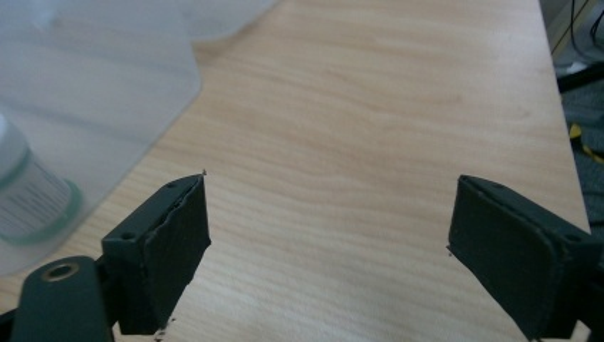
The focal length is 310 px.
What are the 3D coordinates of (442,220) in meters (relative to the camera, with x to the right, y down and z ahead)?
(0.071, 0.025, 0.156)

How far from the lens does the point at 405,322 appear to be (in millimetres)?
127

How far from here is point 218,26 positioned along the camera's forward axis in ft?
0.940

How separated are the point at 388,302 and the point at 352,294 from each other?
15 millimetres

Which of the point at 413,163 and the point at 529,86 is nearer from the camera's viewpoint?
the point at 413,163

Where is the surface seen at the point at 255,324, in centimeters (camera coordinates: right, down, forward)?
(-1.9, 6.4, 12.8)

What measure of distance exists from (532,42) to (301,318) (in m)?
0.287

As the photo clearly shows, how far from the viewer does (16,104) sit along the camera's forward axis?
125 millimetres

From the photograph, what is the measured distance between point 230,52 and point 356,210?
181 mm

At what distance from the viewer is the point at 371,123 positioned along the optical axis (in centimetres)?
20.1

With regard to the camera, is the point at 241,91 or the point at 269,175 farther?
the point at 241,91

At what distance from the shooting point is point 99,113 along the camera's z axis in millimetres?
159

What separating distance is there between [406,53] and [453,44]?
4.3 centimetres

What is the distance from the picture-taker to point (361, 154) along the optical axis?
7.27 inches

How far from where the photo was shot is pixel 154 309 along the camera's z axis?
0.219 feet

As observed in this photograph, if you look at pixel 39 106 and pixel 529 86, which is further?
pixel 529 86

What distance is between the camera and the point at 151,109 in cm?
19.0

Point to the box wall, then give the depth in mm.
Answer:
[91, 79], 151 mm
